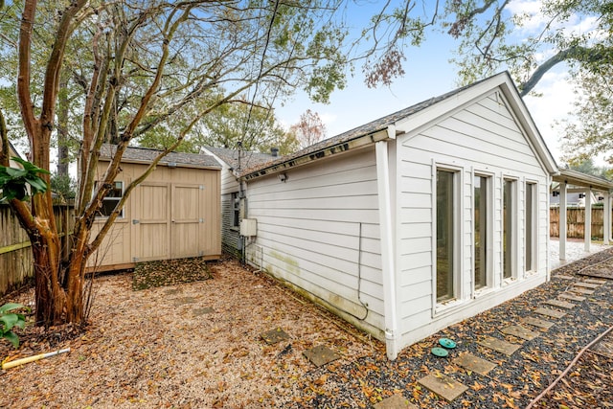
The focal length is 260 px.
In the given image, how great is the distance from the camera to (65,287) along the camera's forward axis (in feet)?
11.3

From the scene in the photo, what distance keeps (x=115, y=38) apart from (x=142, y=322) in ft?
13.6

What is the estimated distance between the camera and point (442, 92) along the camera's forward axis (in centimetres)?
456

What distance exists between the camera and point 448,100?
3.48 meters

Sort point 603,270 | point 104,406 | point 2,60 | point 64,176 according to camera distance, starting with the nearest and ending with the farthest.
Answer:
point 104,406
point 2,60
point 603,270
point 64,176

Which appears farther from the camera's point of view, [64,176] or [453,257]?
[64,176]

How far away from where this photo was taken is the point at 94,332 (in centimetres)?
346

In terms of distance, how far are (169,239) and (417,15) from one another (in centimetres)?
715

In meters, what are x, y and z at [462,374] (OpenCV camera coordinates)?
(1.56, 1.71, 2.64)

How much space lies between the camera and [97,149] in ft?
11.6

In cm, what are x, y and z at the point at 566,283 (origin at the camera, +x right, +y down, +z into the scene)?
(559, 169, 568)

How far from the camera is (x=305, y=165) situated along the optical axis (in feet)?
14.9

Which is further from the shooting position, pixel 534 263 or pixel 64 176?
pixel 64 176

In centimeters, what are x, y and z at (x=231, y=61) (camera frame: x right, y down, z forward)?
(-155, -295, 545)

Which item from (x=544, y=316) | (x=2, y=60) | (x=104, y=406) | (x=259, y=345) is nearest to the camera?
(x=104, y=406)

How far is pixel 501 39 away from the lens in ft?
15.6

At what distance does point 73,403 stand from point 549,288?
7.52 metres

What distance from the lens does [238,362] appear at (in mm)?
2867

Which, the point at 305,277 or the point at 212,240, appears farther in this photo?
the point at 212,240

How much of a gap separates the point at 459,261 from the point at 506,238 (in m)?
1.77

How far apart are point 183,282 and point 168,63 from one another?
463 centimetres

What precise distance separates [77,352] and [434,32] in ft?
21.4

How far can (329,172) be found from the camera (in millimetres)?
4098
